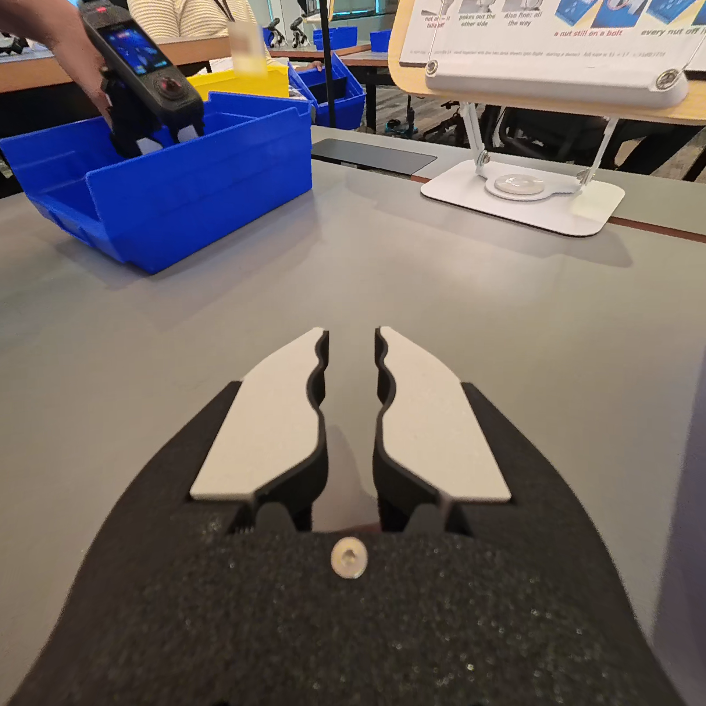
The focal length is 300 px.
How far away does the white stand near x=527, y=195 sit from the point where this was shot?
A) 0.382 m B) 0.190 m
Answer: A
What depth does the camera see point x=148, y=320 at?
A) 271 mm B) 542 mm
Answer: A
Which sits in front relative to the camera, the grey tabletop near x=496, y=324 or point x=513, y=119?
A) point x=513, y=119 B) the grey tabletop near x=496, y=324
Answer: B
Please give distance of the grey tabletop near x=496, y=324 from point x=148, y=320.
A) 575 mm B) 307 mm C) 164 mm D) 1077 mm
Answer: B
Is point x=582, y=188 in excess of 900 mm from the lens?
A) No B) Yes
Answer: A
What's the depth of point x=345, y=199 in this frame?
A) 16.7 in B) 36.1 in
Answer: A
